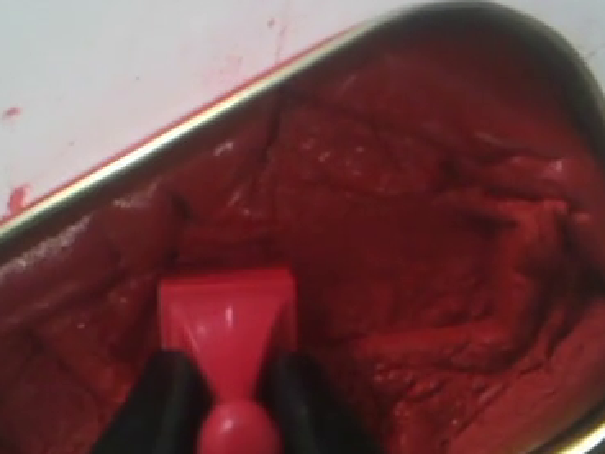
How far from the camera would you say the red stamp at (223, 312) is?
About 11.1 centimetres.

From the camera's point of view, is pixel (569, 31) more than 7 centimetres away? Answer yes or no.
Yes

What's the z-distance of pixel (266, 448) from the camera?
The camera is 9.9 centimetres from pixel (266, 448).

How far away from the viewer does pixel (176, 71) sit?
The depth is 12.6 centimetres.

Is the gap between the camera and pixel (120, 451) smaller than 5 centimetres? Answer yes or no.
No

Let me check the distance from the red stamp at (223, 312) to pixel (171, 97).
Looks like 3.7 centimetres.

